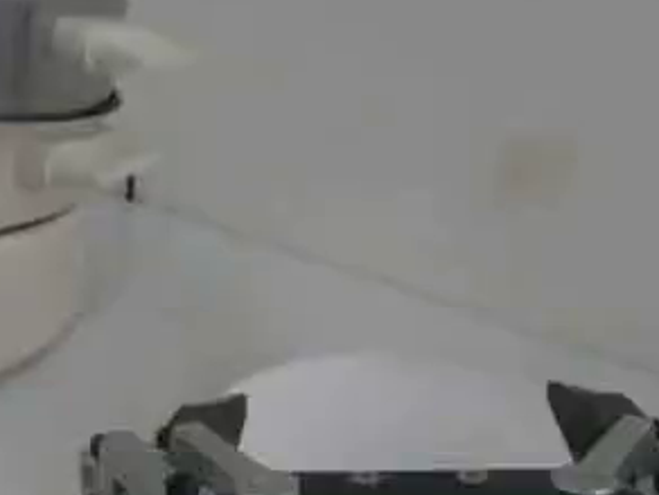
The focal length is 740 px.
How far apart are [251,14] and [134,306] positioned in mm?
295

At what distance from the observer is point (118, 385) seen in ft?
1.41

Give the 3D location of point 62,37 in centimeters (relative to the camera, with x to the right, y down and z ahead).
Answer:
(-12.2, -9.6, 33.9)

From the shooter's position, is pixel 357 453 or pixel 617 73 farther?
pixel 617 73

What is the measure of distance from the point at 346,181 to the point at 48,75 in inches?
14.55

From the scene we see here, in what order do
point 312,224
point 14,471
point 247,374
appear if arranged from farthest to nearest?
point 312,224 → point 247,374 → point 14,471

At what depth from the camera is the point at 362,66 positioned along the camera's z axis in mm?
652

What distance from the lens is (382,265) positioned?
69.4 cm

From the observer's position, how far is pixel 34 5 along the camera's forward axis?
0.32m

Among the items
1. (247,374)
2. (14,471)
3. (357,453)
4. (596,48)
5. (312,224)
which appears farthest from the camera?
(312,224)

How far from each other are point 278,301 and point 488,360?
17.5 cm

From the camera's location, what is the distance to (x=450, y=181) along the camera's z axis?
66.0 centimetres

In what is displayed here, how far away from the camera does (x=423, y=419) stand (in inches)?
18.06

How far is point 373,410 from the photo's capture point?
1.481ft

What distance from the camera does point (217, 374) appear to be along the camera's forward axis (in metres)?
0.47

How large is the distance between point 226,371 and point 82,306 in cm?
11.6

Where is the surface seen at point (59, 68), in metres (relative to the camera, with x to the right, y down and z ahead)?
(-0.126, -0.083, 0.347)

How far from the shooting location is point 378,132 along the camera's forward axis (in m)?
0.66

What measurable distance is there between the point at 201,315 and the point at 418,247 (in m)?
0.23

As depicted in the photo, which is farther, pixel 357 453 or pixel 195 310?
pixel 195 310

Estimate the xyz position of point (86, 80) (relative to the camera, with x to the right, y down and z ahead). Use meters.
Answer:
(-0.120, -0.083, 0.370)

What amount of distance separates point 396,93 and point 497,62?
9.2 cm

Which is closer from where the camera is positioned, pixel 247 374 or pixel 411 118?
pixel 247 374
